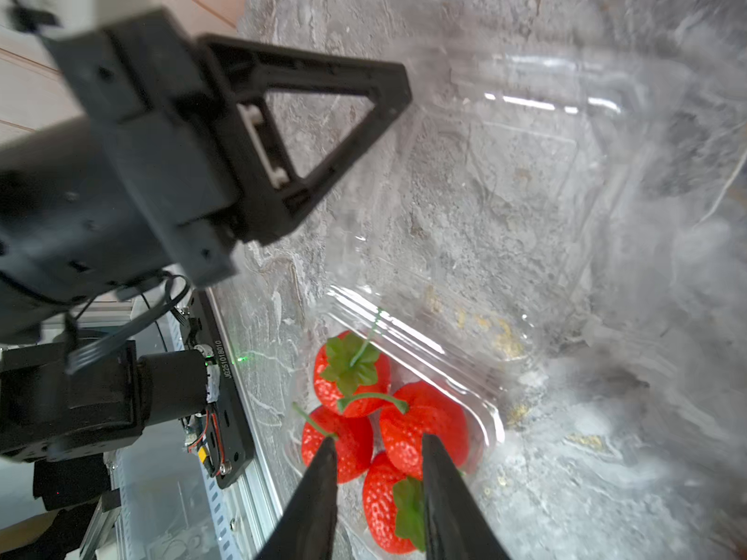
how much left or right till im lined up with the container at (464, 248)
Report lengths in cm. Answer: 4.1 centimetres right, roughly.
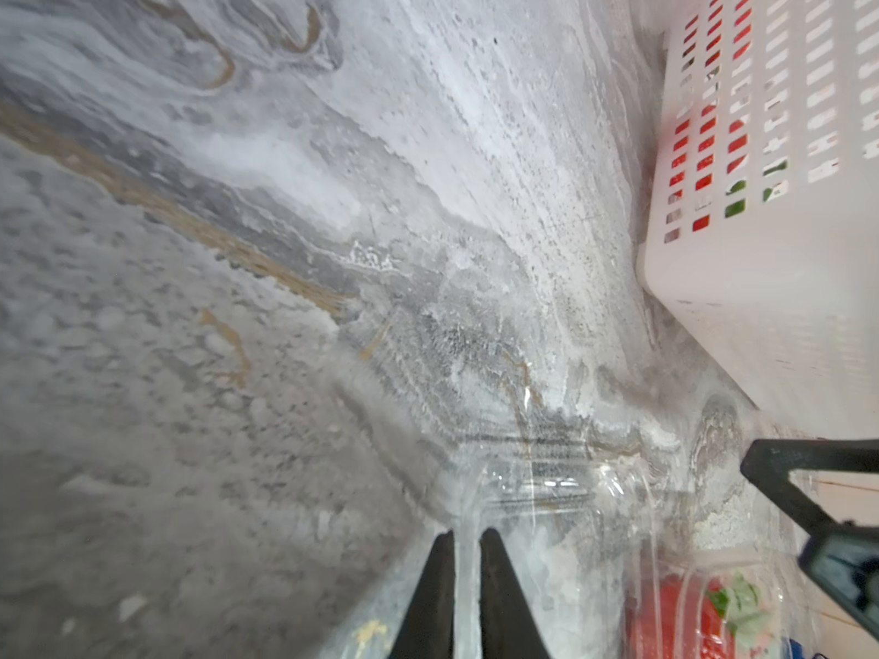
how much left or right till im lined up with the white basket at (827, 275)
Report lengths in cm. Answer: 12.8 centimetres right, roughly.
